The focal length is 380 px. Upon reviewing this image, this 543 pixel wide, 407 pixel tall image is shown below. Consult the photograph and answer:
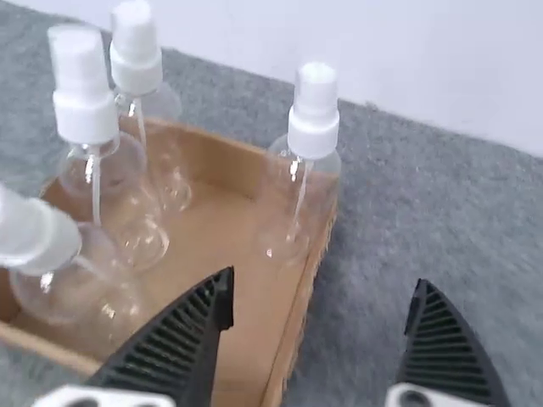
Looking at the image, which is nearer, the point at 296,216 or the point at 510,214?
the point at 296,216

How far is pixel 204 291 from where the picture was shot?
0.365ft

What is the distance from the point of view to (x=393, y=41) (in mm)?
307

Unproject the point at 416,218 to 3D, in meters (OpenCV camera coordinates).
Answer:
(0.104, 0.011, 0.293)

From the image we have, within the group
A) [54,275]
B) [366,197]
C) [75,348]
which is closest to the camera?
[54,275]

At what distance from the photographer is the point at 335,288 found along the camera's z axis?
0.255m

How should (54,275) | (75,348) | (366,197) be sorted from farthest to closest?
(366,197) > (75,348) > (54,275)

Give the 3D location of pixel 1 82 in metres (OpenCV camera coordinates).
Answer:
(-0.236, -0.103, 0.323)

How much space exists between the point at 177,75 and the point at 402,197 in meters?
0.229

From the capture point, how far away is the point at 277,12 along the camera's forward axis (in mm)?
318

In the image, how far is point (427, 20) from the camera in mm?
288

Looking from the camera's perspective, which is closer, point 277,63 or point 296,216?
point 296,216

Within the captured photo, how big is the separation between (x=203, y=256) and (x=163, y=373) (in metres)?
0.179

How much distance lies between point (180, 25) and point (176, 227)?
7.91 inches

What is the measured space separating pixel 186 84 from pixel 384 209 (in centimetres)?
20.8

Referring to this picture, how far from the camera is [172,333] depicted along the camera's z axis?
94mm

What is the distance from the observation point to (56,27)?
0.371 meters

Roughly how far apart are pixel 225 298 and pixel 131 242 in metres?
0.159

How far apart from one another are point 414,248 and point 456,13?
0.173 m

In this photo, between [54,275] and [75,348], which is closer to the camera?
[54,275]

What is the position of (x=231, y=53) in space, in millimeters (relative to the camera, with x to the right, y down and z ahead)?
(-46, -141, 361)

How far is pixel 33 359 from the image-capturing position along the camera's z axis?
21.3 cm

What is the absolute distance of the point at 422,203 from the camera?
302 mm
